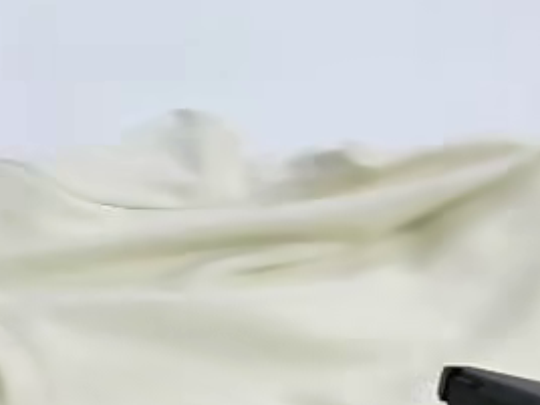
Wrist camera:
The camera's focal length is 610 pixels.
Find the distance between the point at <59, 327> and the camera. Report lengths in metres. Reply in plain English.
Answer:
Seen from the camera, the point at <59, 327> lies at a depth of 0.235 meters.
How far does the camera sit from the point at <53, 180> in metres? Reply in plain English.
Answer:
The range from the camera to the point at <53, 180> is 0.324 meters.
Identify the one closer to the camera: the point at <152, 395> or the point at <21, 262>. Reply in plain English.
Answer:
Between the point at <152, 395> and the point at <21, 262>, the one more in the foreground is the point at <152, 395>.
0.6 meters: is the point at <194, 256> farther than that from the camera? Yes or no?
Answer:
no
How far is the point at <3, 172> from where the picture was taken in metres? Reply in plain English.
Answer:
The range from the camera to the point at <3, 172> is 0.324 meters.
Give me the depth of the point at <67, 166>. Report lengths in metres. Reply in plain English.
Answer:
The point at <67, 166> lies at roughly 0.338 meters from the camera.
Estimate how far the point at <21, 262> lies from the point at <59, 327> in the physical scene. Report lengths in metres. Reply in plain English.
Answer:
The distance separating the point at <59, 327> and the point at <21, 262> is roughly 0.044 meters.
